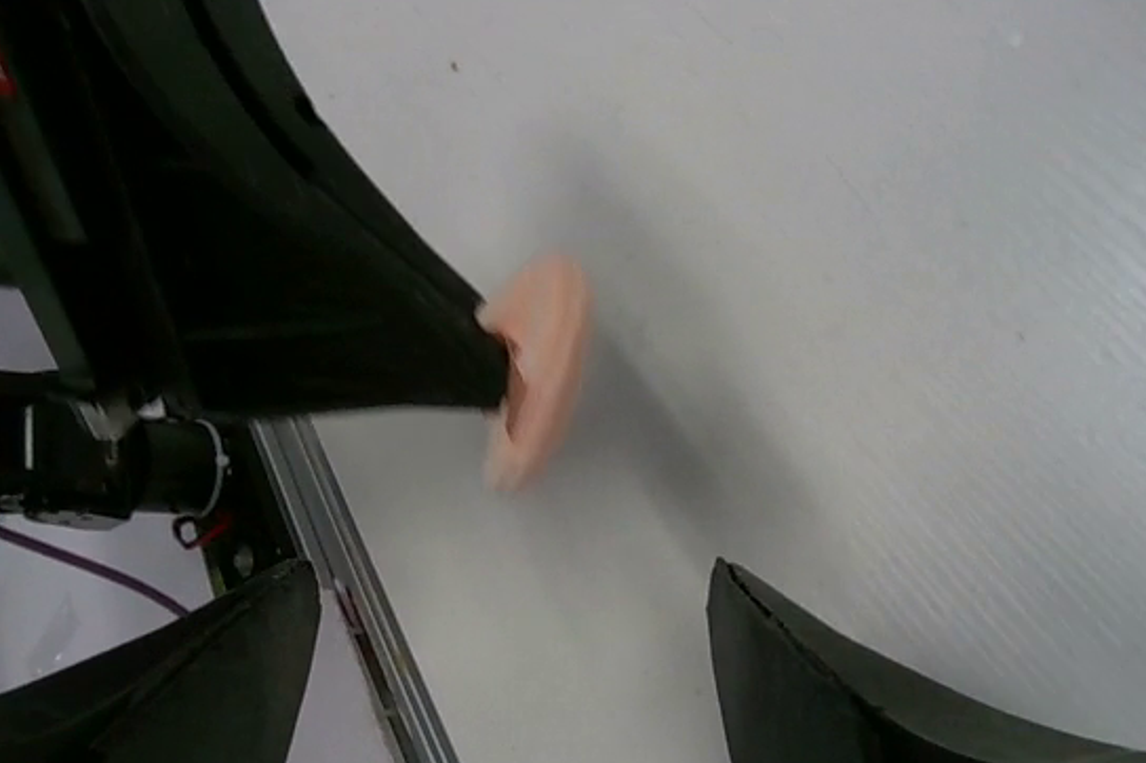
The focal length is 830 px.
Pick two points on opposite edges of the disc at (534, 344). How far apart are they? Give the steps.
True size ≈ 5.0 cm
Edges: (534, 260), (534, 477)
Apparent size = 477 - 260 = 217 px
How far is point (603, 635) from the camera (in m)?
0.339
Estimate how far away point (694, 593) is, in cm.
31.1
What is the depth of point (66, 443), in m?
0.454
